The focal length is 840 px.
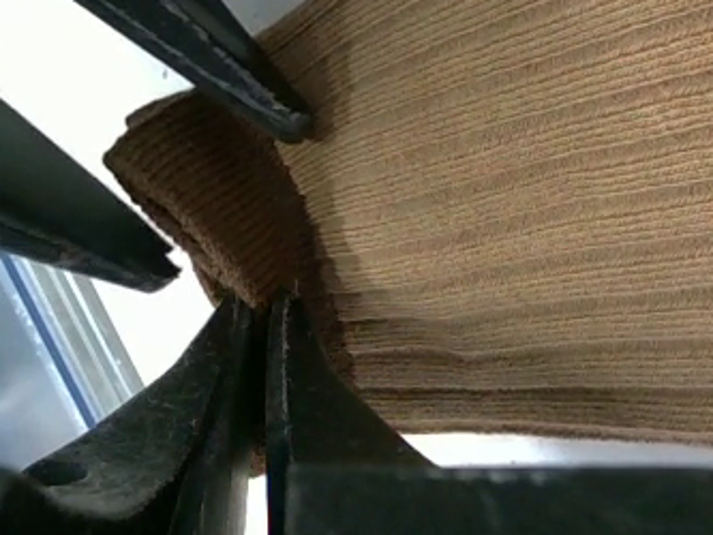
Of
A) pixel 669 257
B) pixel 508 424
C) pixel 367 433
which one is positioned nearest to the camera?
pixel 367 433

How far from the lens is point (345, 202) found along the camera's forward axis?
0.471 feet

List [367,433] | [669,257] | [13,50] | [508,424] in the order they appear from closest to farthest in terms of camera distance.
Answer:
1. [367,433]
2. [669,257]
3. [508,424]
4. [13,50]

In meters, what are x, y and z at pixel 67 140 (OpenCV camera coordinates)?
(-0.092, -0.040, 0.259)

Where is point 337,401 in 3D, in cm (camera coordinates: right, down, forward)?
(-0.2, 1.5, 9.6)

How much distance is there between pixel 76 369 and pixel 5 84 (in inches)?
5.19

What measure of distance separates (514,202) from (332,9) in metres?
0.042

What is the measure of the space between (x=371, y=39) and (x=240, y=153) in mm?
34

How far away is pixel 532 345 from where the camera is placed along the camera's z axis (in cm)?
13.2

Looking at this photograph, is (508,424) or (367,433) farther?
(508,424)

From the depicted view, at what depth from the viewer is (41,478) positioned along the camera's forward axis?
7.1 centimetres

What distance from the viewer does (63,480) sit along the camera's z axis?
2.81 inches

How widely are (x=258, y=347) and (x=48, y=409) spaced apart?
1.126ft

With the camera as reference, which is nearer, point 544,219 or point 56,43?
point 544,219

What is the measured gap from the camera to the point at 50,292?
343 mm

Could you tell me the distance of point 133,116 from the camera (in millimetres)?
148

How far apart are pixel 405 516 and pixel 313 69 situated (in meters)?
0.113

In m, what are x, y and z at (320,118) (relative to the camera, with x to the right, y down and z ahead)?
(-0.006, -0.025, 0.140)

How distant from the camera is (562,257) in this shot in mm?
119

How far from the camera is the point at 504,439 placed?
157 millimetres

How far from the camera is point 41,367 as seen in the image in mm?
392

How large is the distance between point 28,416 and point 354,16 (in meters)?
0.413

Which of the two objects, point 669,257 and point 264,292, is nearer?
point 669,257
